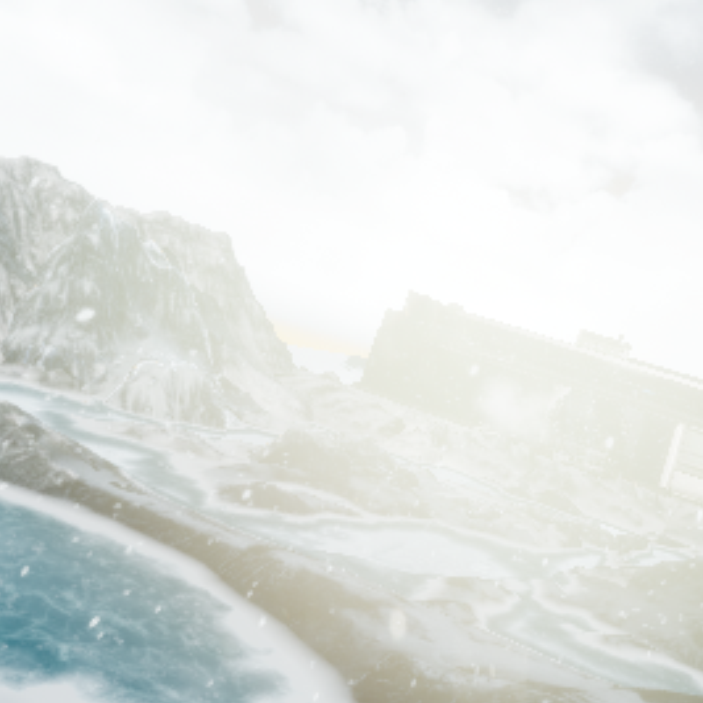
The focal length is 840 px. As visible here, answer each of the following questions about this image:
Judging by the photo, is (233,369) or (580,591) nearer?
(580,591)

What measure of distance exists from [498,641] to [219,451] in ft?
35.0

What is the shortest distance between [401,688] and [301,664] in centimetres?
143

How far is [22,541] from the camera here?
14.1 metres

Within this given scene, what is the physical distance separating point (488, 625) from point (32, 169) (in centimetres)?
2495

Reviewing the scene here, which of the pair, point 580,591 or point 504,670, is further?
point 580,591

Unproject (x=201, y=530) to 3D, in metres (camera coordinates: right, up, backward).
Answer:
(-2.36, -2.99, -15.25)

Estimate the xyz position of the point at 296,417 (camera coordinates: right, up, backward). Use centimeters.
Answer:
(-166, -227, -3076)

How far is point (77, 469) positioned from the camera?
659 inches

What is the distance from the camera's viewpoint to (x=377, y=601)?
13581 mm

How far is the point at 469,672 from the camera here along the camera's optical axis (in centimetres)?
1148

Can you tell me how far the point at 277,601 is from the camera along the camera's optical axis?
13.2 metres

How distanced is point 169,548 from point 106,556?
0.94m

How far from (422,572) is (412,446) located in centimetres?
1261

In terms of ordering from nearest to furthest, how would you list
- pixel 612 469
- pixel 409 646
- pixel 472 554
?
pixel 409 646, pixel 472 554, pixel 612 469

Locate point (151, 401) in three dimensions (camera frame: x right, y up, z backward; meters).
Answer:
(-5.20, -1.31, -24.72)

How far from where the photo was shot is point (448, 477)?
2964 centimetres

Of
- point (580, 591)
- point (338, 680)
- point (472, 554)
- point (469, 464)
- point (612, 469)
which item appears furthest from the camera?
point (612, 469)

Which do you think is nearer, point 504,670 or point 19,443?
point 504,670

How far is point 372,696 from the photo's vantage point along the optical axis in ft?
35.8

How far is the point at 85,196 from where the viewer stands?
34.5m

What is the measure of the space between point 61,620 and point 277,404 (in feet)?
63.1

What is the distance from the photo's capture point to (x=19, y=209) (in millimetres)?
31020
